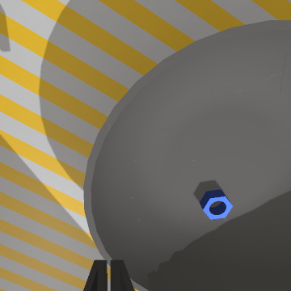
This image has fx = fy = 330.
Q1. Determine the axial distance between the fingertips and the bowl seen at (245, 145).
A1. 0.071 m.

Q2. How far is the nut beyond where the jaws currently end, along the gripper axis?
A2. 0.068 m.

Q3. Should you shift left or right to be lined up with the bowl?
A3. Right.

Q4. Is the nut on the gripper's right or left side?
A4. Right.

